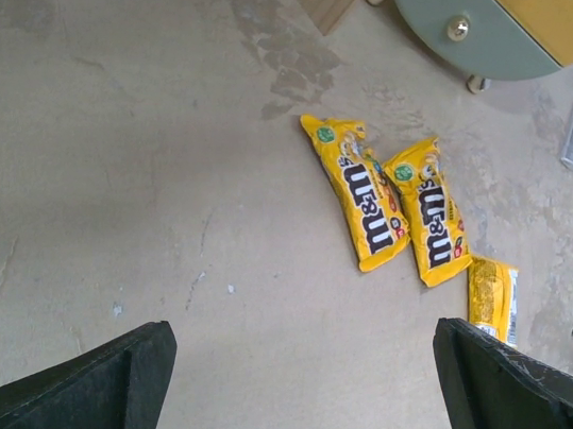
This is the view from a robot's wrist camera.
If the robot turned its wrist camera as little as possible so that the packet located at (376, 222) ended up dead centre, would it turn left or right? right
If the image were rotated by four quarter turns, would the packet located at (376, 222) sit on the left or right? right
